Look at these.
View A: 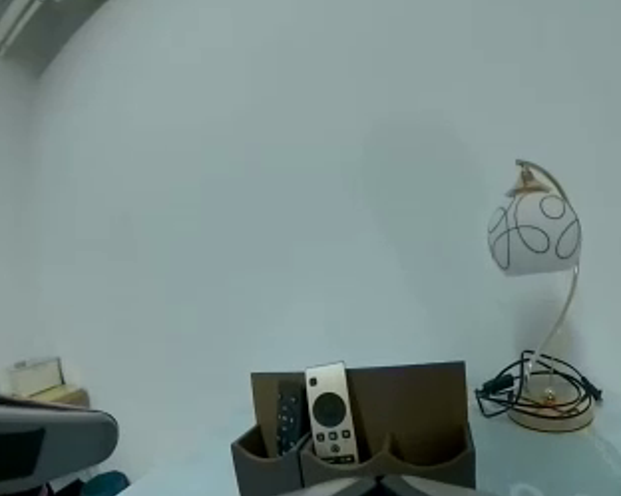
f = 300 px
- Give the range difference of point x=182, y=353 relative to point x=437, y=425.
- The depth of point x=182, y=353 minus the depth of point x=437, y=425 comes out to 66.2 cm.
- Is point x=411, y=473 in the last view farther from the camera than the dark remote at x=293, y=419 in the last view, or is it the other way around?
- Out of point x=411, y=473 in the last view and the dark remote at x=293, y=419 in the last view, the one further from the camera is the dark remote at x=293, y=419 in the last view.
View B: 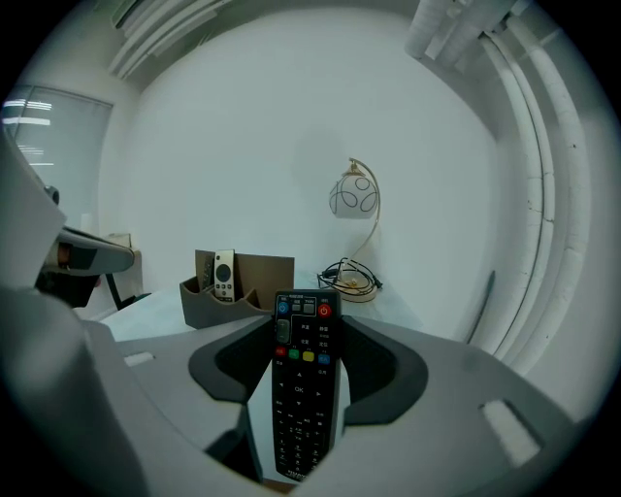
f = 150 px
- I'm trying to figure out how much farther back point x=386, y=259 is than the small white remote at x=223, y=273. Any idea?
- Compared with the small white remote at x=223, y=273, point x=386, y=259 is farther from the lens by 33.4 cm.
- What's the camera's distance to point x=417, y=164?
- From the lens, point x=417, y=164 is about 49.4 cm away.
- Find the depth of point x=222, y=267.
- The camera's distance to point x=222, y=267 comes out to 25.9 cm.
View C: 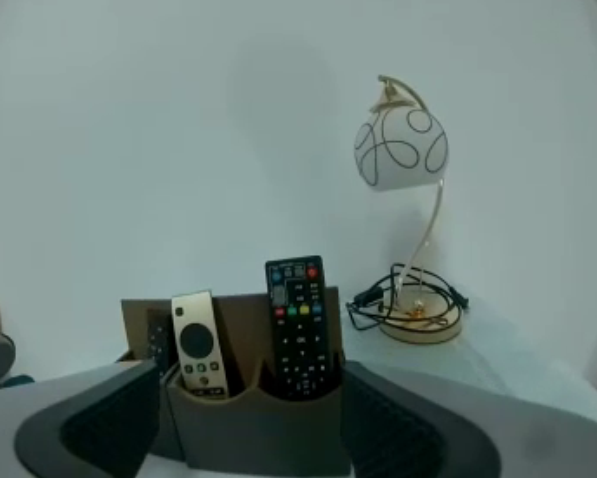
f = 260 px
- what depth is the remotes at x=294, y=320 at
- Seen from the camera, the remotes at x=294, y=320 lie at a depth of 21.7 cm.
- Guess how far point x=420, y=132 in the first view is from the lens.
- The range from the camera to point x=420, y=132 in the first view is 64.0 cm.
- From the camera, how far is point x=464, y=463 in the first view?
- Point x=464, y=463 in the first view is at a depth of 17.9 cm.
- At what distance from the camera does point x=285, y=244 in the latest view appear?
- Point x=285, y=244 in the latest view sits 61.0 cm from the camera.
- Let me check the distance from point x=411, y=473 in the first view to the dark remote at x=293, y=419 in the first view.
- The actual distance between point x=411, y=473 in the first view and the dark remote at x=293, y=419 in the first view is close to 13.1 cm.
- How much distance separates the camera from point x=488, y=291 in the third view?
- Point x=488, y=291 in the third view sits 59.4 cm from the camera.
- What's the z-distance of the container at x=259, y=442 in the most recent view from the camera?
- The z-distance from the camera to the container at x=259, y=442 in the most recent view is 19.7 cm.
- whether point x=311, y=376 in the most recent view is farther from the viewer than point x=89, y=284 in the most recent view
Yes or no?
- No.
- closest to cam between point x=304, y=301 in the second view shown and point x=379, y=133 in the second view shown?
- Looking at point x=304, y=301 in the second view shown and point x=379, y=133 in the second view shown, the camera sits closer to point x=304, y=301 in the second view shown.
